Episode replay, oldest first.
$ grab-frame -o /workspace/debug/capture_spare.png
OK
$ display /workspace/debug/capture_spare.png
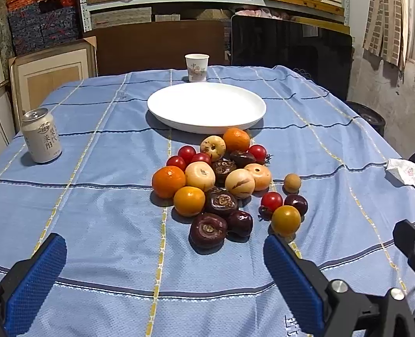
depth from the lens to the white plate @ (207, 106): 551 mm.
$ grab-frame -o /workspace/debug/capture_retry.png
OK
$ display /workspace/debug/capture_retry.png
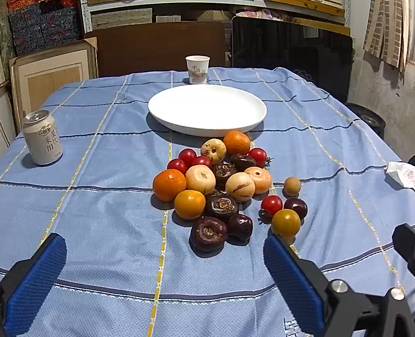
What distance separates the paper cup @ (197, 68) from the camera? 679 mm.
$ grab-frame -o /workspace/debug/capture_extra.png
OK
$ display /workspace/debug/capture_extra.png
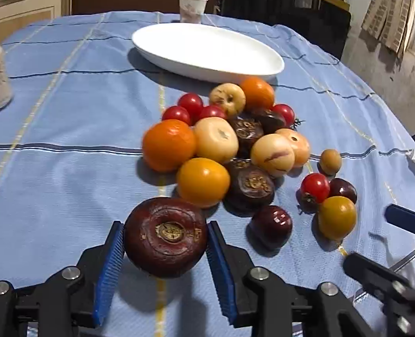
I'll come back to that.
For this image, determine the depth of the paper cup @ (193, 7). 497 mm.
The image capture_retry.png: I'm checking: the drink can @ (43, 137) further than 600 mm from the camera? No.
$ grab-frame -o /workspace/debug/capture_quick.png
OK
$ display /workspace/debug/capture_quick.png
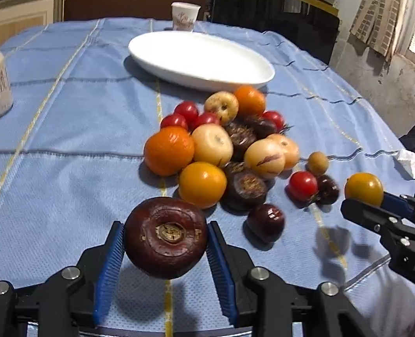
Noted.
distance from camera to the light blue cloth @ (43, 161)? 195 mm.
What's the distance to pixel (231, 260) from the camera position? 85 mm.
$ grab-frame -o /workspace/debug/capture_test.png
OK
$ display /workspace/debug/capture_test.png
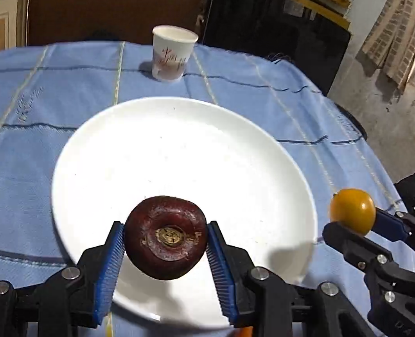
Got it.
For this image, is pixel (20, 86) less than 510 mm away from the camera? Yes.
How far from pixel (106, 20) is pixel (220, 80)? 853 mm.
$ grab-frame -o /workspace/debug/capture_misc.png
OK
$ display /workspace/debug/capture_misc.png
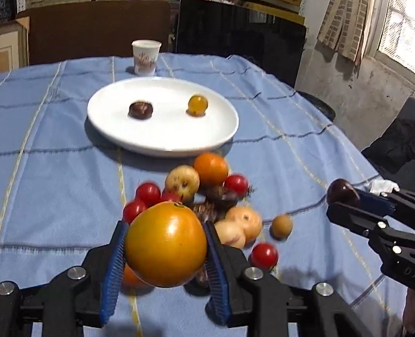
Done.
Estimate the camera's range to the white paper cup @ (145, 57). 532 mm.
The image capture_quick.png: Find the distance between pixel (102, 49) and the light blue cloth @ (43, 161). 324 mm.
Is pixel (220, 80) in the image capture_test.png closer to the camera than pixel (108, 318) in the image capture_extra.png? No.
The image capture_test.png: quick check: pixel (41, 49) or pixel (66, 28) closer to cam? Pixel (41, 49).
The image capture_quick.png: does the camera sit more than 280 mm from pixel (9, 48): Yes.
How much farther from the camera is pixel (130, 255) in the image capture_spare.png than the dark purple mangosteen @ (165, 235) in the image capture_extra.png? 141 mm.
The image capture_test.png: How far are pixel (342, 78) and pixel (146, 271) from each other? 1861 mm.
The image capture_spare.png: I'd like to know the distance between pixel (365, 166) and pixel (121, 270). 455 mm.
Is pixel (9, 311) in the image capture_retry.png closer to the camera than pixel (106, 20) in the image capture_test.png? Yes.
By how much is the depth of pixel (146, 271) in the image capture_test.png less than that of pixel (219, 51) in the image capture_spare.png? 1345 mm.
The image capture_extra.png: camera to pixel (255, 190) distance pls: 186 mm.
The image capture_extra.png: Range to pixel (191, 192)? 168 mm.
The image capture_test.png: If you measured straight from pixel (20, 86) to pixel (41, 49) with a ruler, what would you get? 145 mm.
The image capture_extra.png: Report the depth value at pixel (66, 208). 159 mm.
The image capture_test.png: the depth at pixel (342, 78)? 1476 mm.
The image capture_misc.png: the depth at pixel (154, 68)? 576 mm.
